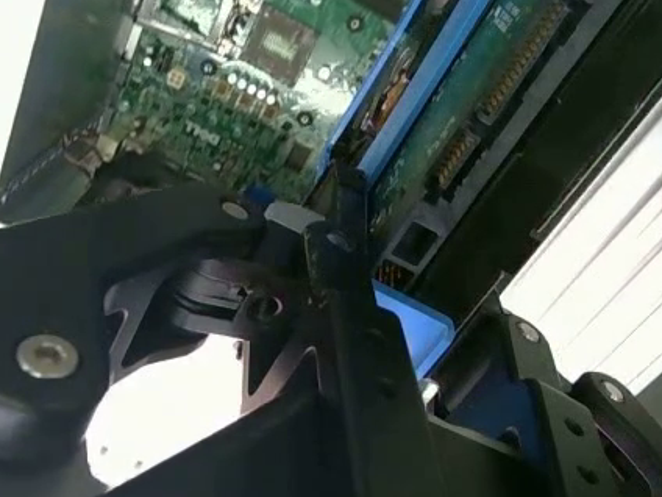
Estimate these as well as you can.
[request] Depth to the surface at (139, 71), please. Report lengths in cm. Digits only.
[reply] 43.8
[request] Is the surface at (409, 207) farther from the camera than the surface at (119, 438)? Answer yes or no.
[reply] no
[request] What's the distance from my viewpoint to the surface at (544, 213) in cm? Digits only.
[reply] 11.8
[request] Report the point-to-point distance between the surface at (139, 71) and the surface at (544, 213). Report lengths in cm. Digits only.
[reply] 38.3
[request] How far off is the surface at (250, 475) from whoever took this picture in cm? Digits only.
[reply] 6.9
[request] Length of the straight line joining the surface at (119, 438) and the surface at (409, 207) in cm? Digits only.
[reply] 60.7
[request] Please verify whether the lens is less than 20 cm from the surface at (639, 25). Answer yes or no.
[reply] yes
